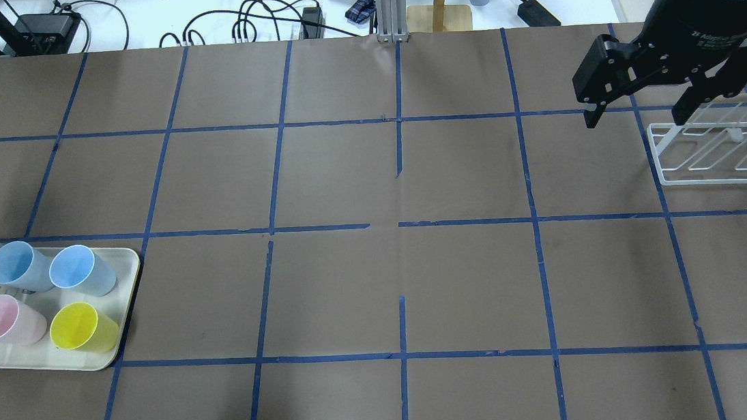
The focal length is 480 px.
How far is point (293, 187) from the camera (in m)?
0.933
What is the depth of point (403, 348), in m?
0.791
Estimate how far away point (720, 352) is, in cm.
75.9
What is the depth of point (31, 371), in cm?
80.4
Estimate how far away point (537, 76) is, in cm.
100.3
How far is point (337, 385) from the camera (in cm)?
77.1
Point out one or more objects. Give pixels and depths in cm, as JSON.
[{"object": "pink cup", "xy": [5, 320], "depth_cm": 79.8}, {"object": "blue cup near yellow", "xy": [76, 266], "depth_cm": 83.9}, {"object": "blue cup", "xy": [15, 262], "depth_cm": 84.5}, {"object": "wooden mug tree stand", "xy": [438, 16], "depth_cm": 114.1}, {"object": "beige tray", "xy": [45, 354], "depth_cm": 81.7}]
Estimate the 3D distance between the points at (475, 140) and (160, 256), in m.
0.641
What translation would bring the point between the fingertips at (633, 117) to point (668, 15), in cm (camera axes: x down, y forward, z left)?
-4.8, -13.0, 3.9
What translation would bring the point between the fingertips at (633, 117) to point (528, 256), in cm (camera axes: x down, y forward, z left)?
16.3, 34.6, 0.9
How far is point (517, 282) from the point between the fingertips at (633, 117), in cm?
39.0
